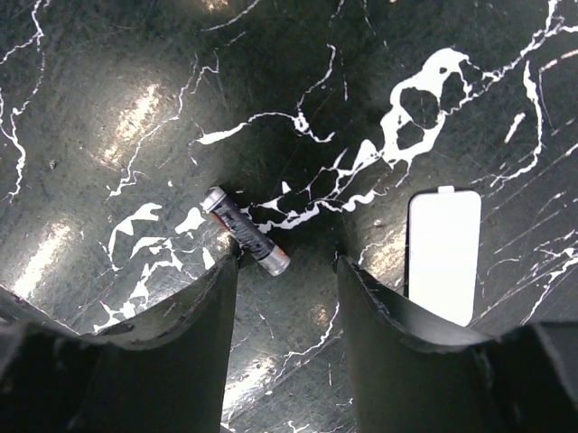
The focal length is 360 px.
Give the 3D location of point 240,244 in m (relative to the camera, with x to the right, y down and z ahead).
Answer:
(-0.022, 0.010, 0.151)

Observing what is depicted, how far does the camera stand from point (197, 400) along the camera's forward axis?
8.4 cm

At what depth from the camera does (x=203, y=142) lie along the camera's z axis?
0.442 feet

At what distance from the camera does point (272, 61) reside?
12.3cm

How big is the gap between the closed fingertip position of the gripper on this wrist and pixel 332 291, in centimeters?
2.5

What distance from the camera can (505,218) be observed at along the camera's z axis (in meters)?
0.14

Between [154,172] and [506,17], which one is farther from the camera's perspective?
[154,172]

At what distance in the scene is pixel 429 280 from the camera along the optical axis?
5.89 inches

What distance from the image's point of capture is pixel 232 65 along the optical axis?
12.4cm

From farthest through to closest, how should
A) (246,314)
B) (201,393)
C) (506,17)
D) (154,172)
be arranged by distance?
(246,314) > (154,172) > (506,17) > (201,393)

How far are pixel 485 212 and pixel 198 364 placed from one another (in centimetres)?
12.1

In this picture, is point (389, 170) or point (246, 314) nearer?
point (389, 170)

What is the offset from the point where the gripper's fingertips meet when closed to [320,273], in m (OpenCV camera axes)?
(0.014, 0.004, 0.005)

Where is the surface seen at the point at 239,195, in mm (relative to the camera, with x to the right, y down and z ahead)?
(-21, -10, 142)

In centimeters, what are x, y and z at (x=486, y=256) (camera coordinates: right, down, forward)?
(8.2, 1.5, 14.8)

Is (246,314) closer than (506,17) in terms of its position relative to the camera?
No

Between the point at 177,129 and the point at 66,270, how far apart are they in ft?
0.28

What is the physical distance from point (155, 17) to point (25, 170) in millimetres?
82

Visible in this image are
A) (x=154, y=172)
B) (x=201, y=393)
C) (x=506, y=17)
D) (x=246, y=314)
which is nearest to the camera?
(x=201, y=393)

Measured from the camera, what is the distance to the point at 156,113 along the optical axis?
0.430 feet

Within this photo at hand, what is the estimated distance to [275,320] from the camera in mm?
165

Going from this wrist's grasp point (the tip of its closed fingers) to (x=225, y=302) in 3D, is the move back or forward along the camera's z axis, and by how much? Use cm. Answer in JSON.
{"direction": "back", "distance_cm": 3.1}

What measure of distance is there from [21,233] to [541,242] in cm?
22.1

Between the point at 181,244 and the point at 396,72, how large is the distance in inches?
4.24

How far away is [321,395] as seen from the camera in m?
0.18

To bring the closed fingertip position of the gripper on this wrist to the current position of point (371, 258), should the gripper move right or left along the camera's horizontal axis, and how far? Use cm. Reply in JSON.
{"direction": "right", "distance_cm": 3.5}

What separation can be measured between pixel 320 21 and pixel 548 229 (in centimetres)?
12.1
